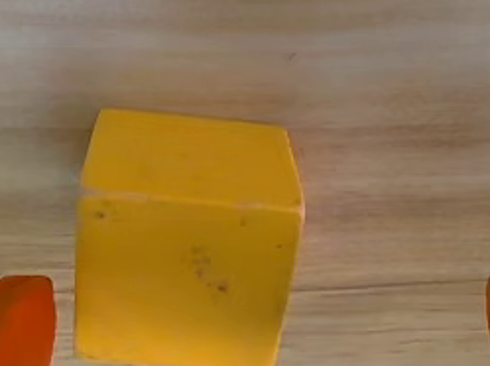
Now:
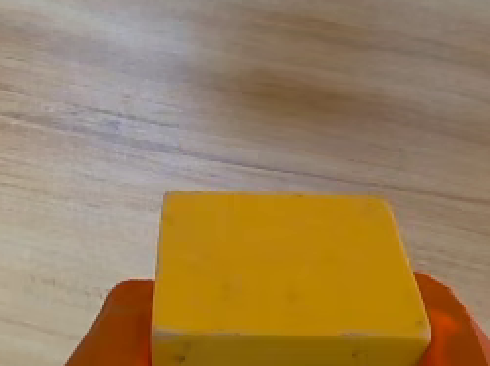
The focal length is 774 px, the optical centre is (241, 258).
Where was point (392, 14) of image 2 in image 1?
out of view
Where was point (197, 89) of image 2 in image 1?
hidden
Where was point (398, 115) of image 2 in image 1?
out of view
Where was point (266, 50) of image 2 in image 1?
[350, 169]
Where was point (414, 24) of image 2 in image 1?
out of view
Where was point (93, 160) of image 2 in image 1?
hidden
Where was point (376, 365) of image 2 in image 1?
moved
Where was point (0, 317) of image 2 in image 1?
out of view
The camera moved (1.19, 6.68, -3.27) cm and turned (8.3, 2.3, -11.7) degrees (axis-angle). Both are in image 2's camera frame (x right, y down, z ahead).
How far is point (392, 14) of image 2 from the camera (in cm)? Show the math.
Match in image 1: out of view, so can't triangulate
Depth by eye ≈ 20.6 cm
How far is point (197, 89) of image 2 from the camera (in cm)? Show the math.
Match in image 1: hidden, so can't triangulate
Depth by eye ≈ 21.6 cm
